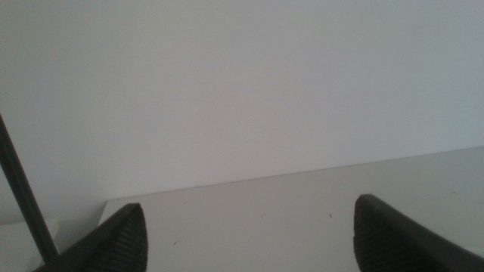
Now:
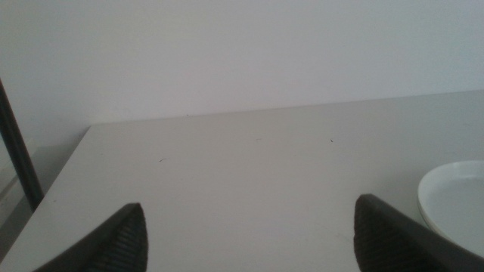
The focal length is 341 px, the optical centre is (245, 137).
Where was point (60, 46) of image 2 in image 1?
[77, 135]
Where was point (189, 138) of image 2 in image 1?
[200, 214]
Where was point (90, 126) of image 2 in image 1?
[107, 201]
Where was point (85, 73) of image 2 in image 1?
[101, 156]
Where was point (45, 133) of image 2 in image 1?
[65, 209]
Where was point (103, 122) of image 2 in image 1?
[119, 197]
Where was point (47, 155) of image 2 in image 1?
[67, 228]
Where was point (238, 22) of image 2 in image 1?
[240, 103]
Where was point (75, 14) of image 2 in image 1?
[90, 108]
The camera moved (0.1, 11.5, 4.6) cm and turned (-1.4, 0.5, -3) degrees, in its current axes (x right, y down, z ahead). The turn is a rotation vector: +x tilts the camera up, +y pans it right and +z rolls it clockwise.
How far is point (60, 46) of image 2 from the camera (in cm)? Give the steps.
Same point in image 1: (77, 135)
Lens distortion: small
Without the rotation = (77, 135) rotated by (1.4, -0.5, 3) degrees = (74, 118)
Shift in y = 118 - 46 = 72 px
Pixels from centre = 118 - 137 = -19 px
Depth = (focal length · move down - pixels from centre · move ahead) / shift = (341 · 11.5 - (-19) · 4.6) / 72 = (3921.5 - (-87.4)) / 72 = 4008.9 / 72 = 55.7 cm
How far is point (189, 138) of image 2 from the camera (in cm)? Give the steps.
Same point in image 1: (200, 214)
Lens distortion: small
Without the rotation = (200, 214) rotated by (1.4, -0.5, 3) degrees = (193, 203)
Shift in y = 203 - 138 = 65 px
Pixels from centre = 203 - 137 = 66 px
Depth = (focal length · move down - pixels from centre · move ahead) / shift = (341 · 11.5 - 66 · 4.6) / 65 = (3921.5 - 303.6) / 65 = 3617.9 / 65 = 55.7 cm
